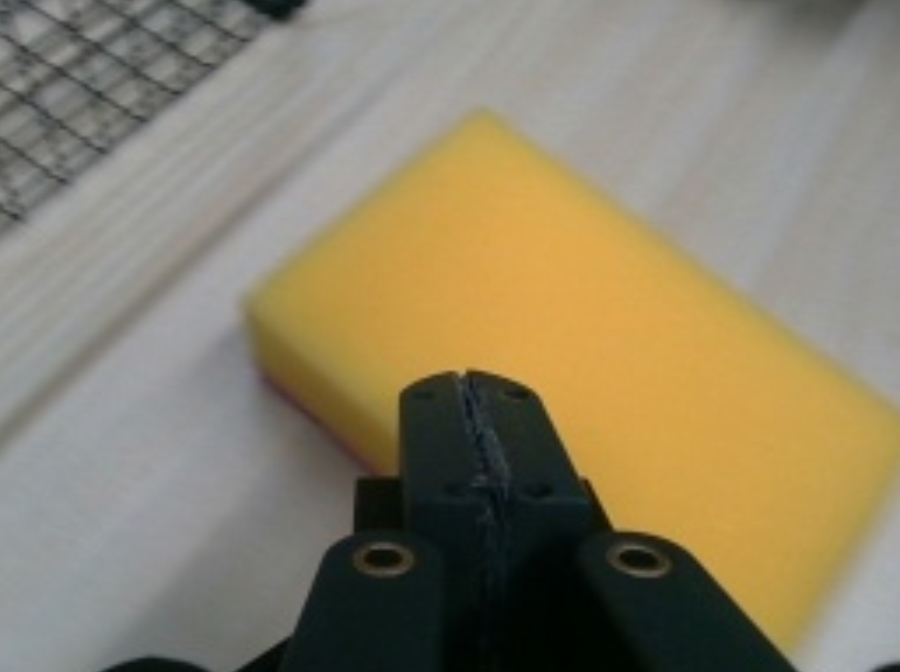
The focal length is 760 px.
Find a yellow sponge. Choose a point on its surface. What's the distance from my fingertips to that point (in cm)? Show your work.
Where the fingertips would meet: pixel (460, 435), depth ≈ 11.4 cm
Yellow sponge: pixel (485, 271), depth ≈ 14.4 cm
Forward = object depth - fingertip depth = 14.4 - 11.4 = 3.0 cm
Right of the fingertips ≈ 0.7 cm
Down from the fingertips ≈ -2.9 cm
Distance = √(forward² + right² + down²) = √(3.0² + 0.7² + (-2.9)²) = 4.2 cm
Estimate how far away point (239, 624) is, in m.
0.14
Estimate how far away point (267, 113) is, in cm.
19.5
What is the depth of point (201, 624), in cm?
13.9
